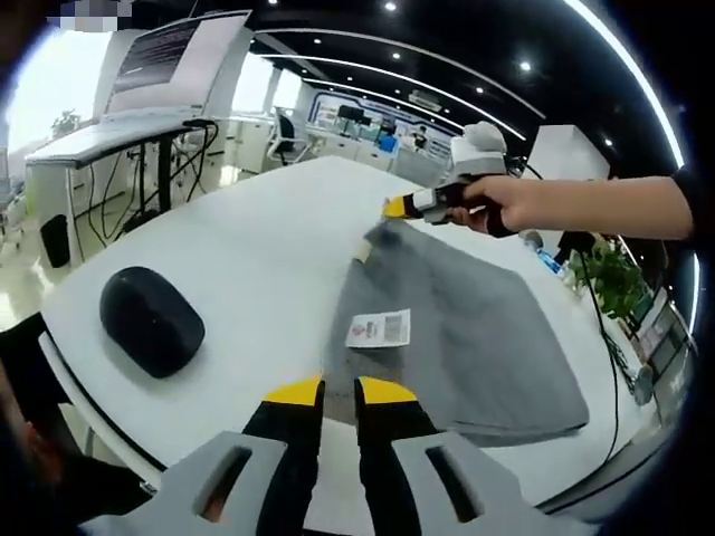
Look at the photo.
Can you tell how far the white label @ (378, 328) is from the camera? Use millimeters.
Answer:
168 millimetres.
how far away is the white table @ (257, 257) from the camera in this shot
Use millimeters.
Answer:
233 millimetres.
From this vantage point, how far off is point (238, 428)? Use millimeters.
Answer:
100 millimetres.
What's the depth to the grey towel @ (458, 325)? Use millimeters.
Answer:
239 millimetres.
Depth-wise, how much farther is point (250, 195) than point (340, 461)? Use millimeters.
Answer:
258 millimetres.
Estimate how far from the lens point (368, 120) is. Use millimeters.
Answer:
4926 millimetres.
